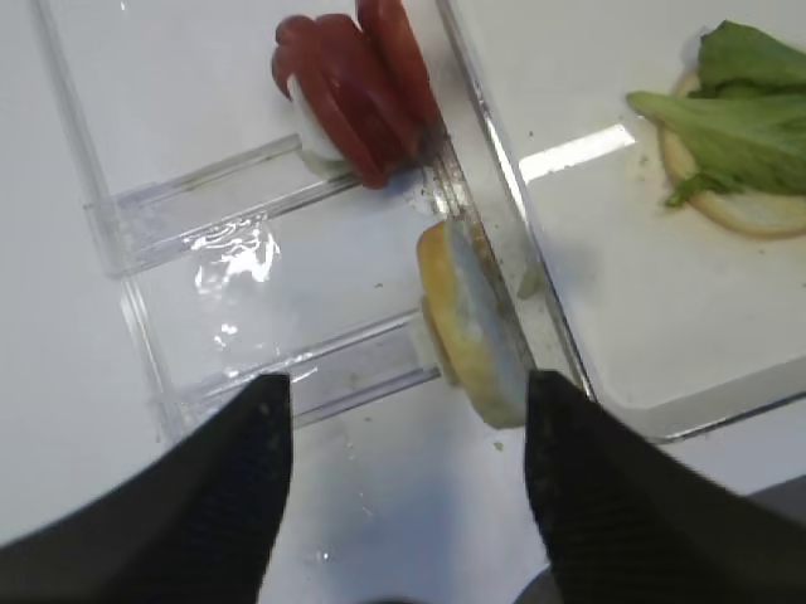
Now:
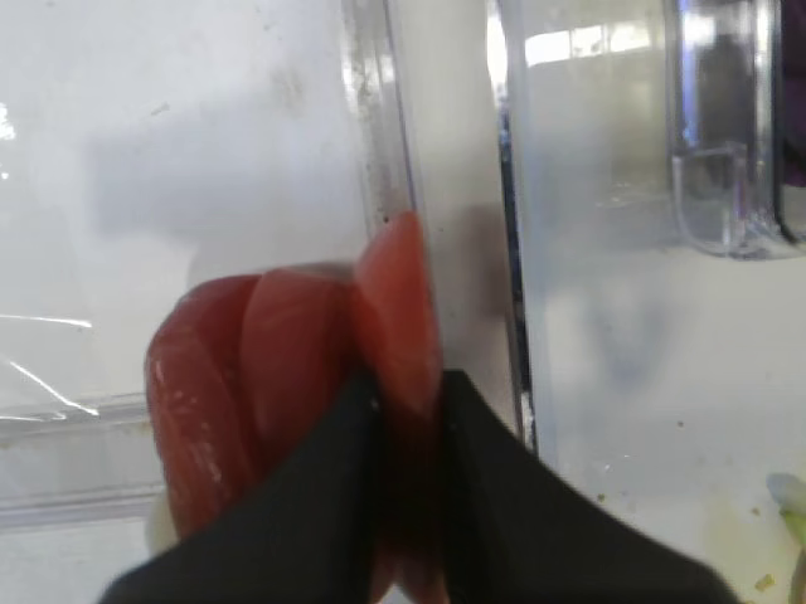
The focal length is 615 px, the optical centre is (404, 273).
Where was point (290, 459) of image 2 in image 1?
on the gripper
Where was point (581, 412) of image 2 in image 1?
[506, 87]
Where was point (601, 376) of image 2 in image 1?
[511, 64]
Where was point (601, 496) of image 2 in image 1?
[532, 133]
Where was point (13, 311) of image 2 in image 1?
[190, 112]
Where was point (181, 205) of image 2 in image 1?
[273, 34]
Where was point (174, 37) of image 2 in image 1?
out of view
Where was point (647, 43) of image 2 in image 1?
out of view
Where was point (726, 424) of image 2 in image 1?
[586, 72]
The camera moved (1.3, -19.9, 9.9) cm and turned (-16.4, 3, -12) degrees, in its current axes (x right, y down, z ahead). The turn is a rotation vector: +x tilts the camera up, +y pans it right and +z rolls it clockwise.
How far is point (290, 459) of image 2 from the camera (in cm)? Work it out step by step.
In image 1: it moves with the camera, so can't triangulate
Depth ≈ 8.4 cm
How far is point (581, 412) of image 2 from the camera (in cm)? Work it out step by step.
In image 1: (506, 87)
Lens distortion: small
Without the rotation = (506, 87) rotated by (16.4, -3, 12) degrees = (546, -98)
Parallax in y = -98 − 412 = -510 px
Pixels from centre = -98 − 273 = -371 px
Depth = (focal length × move down − pixels from centre × move ahead) / parallax = (615 × (-19.9) − (-371) × 9.9) / (-510) = (-12238.5 − (-3672.9)) / (-510) = -8565.6 / (-510) = 16.8 cm
